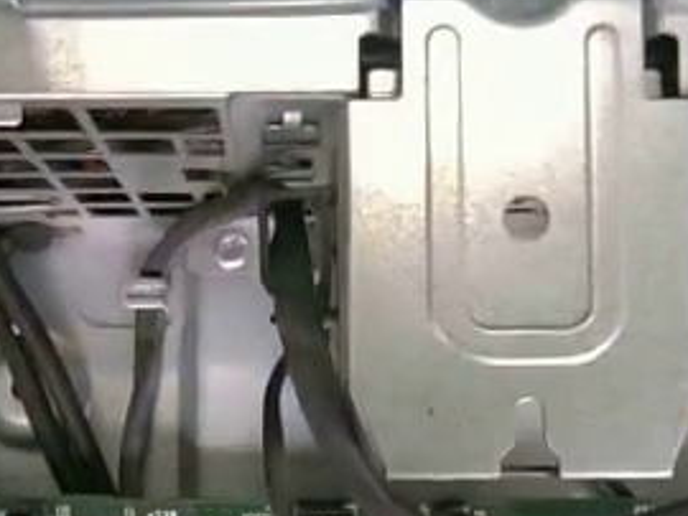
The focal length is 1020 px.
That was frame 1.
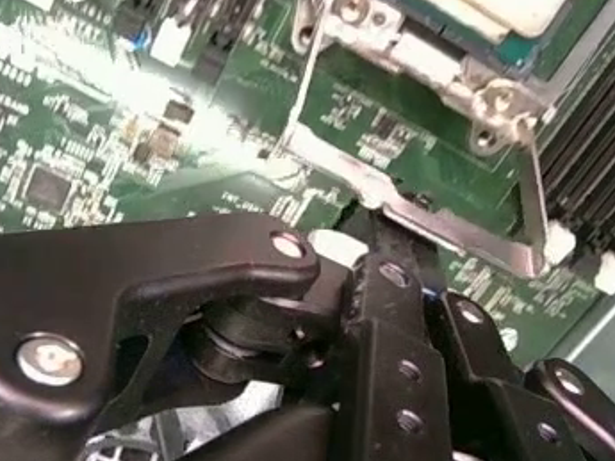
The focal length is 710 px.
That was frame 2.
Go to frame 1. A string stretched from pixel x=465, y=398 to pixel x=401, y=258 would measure 0.021 meters.
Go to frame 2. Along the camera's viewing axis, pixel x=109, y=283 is 0.085 meters out.
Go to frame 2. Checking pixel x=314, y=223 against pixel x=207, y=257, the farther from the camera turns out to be pixel x=314, y=223.
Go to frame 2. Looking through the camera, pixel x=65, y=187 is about 0.205 meters away.
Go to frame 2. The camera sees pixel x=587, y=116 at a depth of 0.190 meters.
